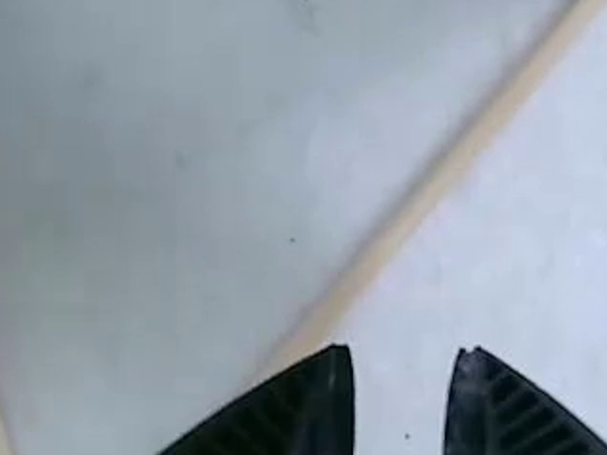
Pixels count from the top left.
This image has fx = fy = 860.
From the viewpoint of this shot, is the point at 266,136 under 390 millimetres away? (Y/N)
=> Y
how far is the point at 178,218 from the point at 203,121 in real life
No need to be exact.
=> about 20 millimetres
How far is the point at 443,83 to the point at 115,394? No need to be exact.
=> about 88 millimetres
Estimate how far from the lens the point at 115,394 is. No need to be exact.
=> about 171 millimetres
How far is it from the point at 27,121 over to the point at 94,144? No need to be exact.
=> about 14 millimetres
